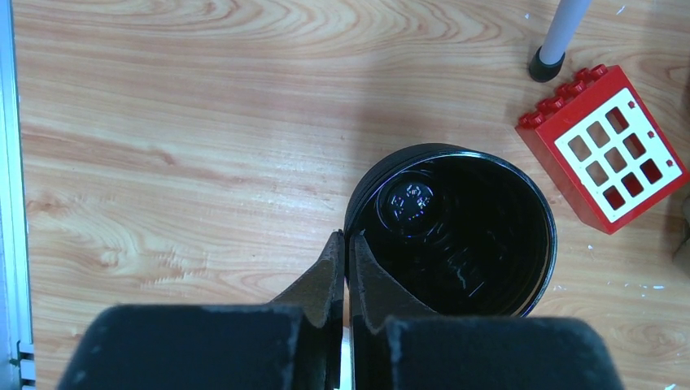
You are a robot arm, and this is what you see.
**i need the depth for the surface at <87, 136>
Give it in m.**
0.267 meters

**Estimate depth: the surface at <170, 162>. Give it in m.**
0.270 meters

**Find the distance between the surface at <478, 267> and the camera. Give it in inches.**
6.9 inches

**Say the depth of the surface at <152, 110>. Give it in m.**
0.262 meters

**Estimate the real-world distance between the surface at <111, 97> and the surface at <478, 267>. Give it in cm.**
28.0 centimeters

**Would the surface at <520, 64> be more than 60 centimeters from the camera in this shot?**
no

